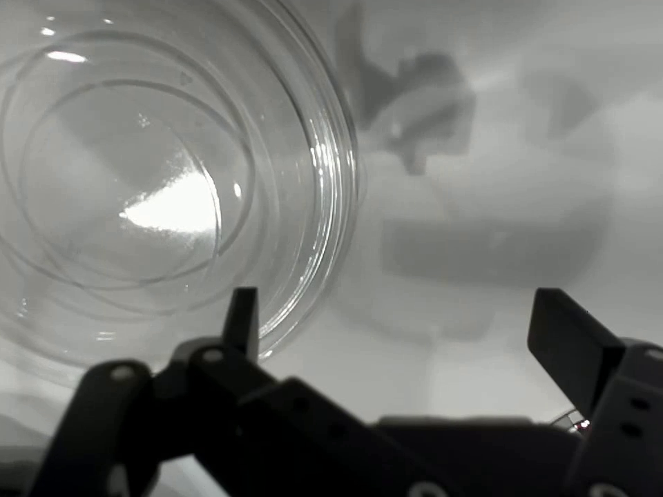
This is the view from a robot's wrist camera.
### please estimate depth for the surface at (395,415)
[metres]
0.342m

### I'd like to know how much farther the surface at (311,260) is than the surface at (369,436) from where the camera is. [metres]
0.207m

### From where this photo was taken, how far away is the surface at (599,283)? [metres]
0.301m

### From the viewpoint of this shot, is the surface at (350,185) under 0.1m away? Answer yes or no.
no

### How far apart, point to point, are the surface at (599,283) and the surface at (350,185)? [metres]
0.156m

